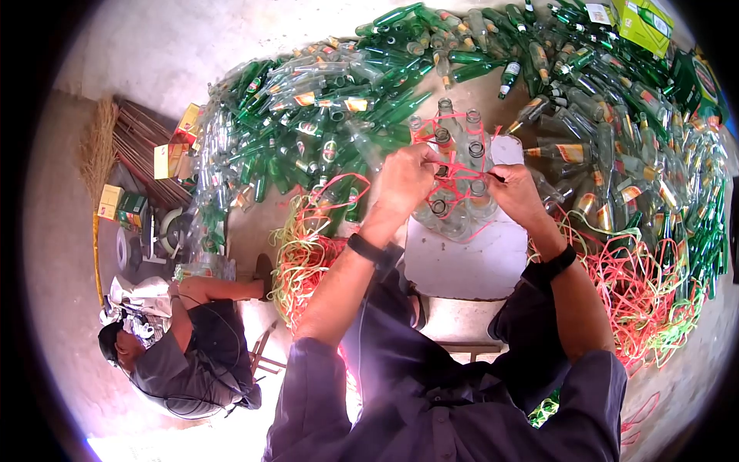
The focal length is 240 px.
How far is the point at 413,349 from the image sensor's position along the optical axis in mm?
416

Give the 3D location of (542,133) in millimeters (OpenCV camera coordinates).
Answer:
(672, -389, 695)

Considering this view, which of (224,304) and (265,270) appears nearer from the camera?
(224,304)

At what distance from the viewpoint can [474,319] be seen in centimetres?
73.5

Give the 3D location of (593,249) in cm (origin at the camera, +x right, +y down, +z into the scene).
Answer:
(75.6, 6.3, 53.4)

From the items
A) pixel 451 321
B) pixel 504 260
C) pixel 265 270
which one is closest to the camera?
pixel 504 260

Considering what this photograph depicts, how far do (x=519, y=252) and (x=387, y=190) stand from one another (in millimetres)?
411

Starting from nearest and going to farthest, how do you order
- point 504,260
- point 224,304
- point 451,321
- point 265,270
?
point 504,260 < point 451,321 < point 224,304 < point 265,270

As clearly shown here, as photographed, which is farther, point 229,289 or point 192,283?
point 229,289

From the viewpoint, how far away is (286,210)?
1.21 meters

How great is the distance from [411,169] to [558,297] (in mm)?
285

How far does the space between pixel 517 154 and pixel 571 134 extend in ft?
1.09

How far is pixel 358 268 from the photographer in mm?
312

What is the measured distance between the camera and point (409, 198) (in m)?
0.31

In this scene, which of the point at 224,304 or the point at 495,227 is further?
the point at 224,304

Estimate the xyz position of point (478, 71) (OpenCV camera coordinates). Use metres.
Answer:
(0.458, -0.696, 0.778)

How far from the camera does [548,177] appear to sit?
614mm

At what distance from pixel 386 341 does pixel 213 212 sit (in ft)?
5.37

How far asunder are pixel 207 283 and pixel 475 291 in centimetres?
100.1

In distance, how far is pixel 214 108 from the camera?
1.38m

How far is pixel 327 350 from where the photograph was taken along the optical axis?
11.69 inches

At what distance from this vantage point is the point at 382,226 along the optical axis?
30.9 centimetres

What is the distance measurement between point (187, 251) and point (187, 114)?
1.19 m
